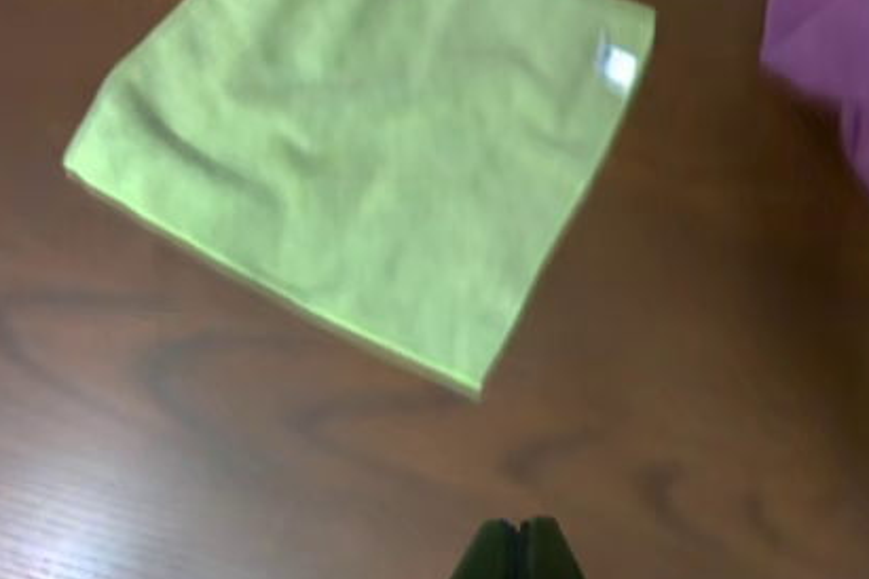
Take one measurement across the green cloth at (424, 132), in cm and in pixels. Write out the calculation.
Actual size ≈ 29.0 cm
Edge pixels: (183, 3), (572, 211)
Size in the image = √((572 − 183)² + (211 − 3)²) = 441 px
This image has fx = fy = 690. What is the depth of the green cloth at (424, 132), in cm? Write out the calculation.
Depth = focal length × actual size ÷ size in the image = 690 × 29.0 ÷ 441 = 45.4 cm
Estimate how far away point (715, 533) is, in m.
0.465
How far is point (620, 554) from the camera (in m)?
0.450
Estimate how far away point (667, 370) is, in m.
0.474
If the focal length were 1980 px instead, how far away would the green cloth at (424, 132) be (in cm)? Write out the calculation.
Depth = focal length × actual size ÷ size in the image = 1980 × 29.0 ÷ 441 = 130.2 cm
